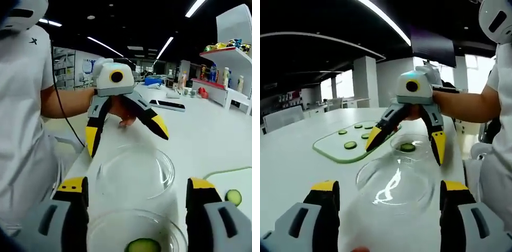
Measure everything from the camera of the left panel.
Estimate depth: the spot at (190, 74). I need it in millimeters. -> The camera is 4845 millimeters from the spot at (190, 74).
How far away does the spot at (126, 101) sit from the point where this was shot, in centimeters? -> I'd say 22 centimeters.
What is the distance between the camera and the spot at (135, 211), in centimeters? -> I'd estimate 10 centimeters.
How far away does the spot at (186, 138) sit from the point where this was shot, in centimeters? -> Depth: 23 centimeters.
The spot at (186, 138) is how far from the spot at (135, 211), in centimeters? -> Around 20 centimeters, point to point.
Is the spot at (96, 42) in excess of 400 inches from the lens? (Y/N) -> N
